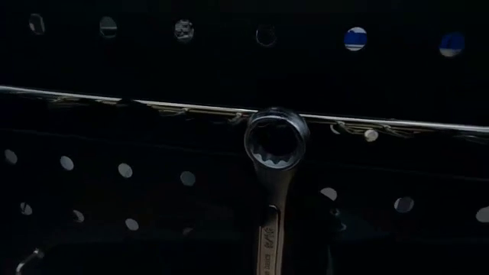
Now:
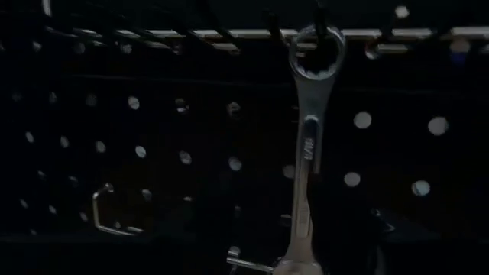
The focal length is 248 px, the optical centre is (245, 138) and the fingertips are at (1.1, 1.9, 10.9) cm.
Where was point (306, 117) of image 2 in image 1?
[267, 205]
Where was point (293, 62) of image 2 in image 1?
[249, 148]
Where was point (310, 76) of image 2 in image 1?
[268, 164]
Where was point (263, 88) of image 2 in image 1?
[221, 156]
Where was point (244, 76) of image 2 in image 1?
[199, 141]
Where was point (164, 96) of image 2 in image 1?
[103, 157]
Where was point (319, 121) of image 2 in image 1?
[281, 206]
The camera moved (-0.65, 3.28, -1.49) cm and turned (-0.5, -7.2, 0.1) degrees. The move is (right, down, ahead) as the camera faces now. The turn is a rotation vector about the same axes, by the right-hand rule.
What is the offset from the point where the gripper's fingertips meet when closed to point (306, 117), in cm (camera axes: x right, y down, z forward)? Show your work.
Same point in image 1: (267, 205)
Lens distortion: small
Corrected for the turn = (267, 205) rotated by (0.5, 7.2, -0.1) degrees = (299, 204)
Shift in y = 204 - 117 = 87 px
Pixels from centre = 204 - 138 = 66 px
Depth = (focal length × move down - pixels from centre × move ahead) / shift = (248 × 3.28 - 66 × (-1.49)) / 87 = (813.44 - (-98.34)) / 87 = 911.78 / 87 = 10.5 cm
Right of the camera = (x - centre x) × depth / focal length = (306 - 245) × 10.5 / 248 = 2.6 cm
Down from the camera = (y - centre y) × depth / focal length = (117 - 138) × 10.5 / 248 = -0.9 cm
From the fingertips = (right, down, depth) - fingertips = (2.6, -0.9, 10.5) - (1.1, 1.9, 10.9) = (1.5, -2.8, -0.4) cm
Between the fingers? no
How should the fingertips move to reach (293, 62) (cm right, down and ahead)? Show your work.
Same point in image 1: (249, 148)
Lens distortion: small
Corrected for the turn = (249, 148) rotated by (0.5, 7.2, -0.1) degrees = (280, 146)
Shift in y = 146 - 62 = 84 px
Pixels from centre = 146 - 138 = 8 px
Depth = (focal length × move down - pixels from centre × move ahead) / shift = (248 × 3.28 - 8 × (-1.49)) / 84 = (813.44 - (-11.92)) / 84 = 825.36 / 84 = 9.8 cm
Right of the camera = (x - centre x) × depth / focal length = (293 - 245) × 9.8 / 248 = 1.9 cm
Down from the camera = (y - centre y) × depth / focal length = (62 - 138) × 9.8 / 248 = -3.0 cm
From the fingertips = (right, down, depth) - fingertips = (1.9, -3.0, 9.8) - (1.1, 1.9, 10.9) = (0.8, -4.9, -1.1) cm
Between the fingers? no
